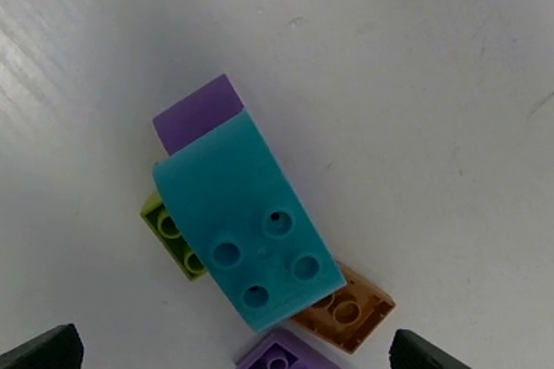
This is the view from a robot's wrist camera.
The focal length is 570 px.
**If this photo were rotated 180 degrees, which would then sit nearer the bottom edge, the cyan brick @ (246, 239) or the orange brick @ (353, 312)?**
the cyan brick

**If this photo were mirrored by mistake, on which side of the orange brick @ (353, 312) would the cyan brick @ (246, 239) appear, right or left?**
right

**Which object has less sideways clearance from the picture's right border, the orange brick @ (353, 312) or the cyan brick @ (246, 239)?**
the orange brick

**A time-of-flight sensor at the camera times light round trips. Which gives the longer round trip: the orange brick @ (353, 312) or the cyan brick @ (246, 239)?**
the orange brick

